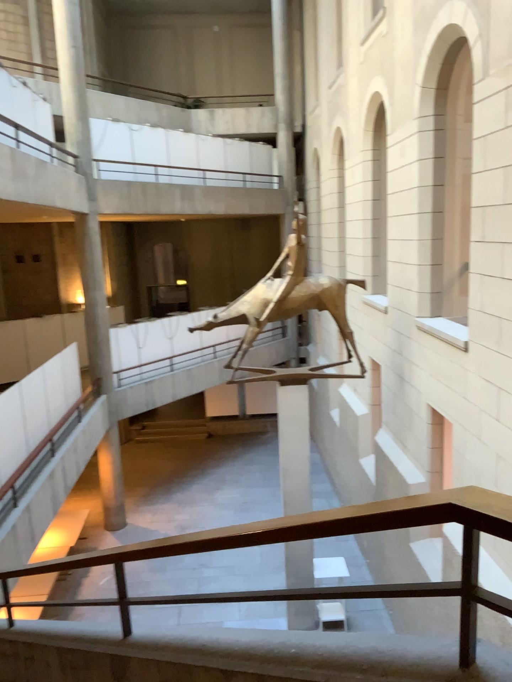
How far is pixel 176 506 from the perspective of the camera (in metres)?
2.45

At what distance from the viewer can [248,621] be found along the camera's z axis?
2.13m

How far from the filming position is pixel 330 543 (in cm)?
179

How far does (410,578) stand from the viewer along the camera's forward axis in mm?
1601

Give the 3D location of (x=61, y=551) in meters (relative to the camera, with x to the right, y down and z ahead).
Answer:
(-1.09, 1.23, 3.21)

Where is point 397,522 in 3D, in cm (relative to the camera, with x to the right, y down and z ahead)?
(36, 48, 144)

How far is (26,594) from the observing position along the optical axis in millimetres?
3523

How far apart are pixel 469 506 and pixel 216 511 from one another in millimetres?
1198

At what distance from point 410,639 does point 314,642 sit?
31cm

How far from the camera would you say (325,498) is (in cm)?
201

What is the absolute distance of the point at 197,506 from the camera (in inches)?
93.3

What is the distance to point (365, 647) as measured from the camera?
5.29ft

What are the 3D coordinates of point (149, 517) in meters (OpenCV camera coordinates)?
(-0.46, 0.79, 2.47)

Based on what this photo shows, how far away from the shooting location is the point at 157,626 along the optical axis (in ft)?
9.03
